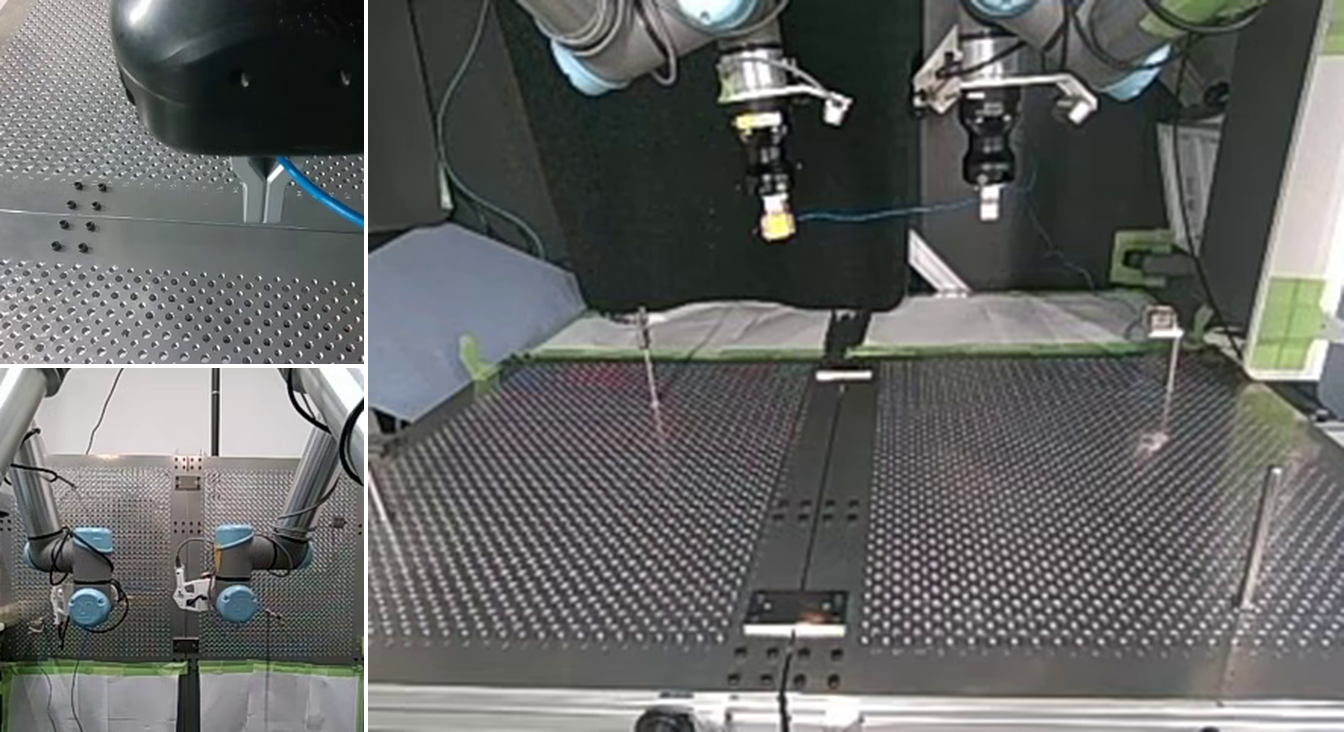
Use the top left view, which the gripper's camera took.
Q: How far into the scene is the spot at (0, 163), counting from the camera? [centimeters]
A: 63.3 cm
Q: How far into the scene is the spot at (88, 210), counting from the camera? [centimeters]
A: 57.0 cm
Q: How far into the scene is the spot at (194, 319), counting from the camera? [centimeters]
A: 46.6 cm
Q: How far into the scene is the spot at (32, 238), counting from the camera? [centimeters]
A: 54.7 cm
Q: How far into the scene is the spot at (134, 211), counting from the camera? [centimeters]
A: 56.4 cm
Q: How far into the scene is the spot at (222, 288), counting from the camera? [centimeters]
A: 48.7 cm
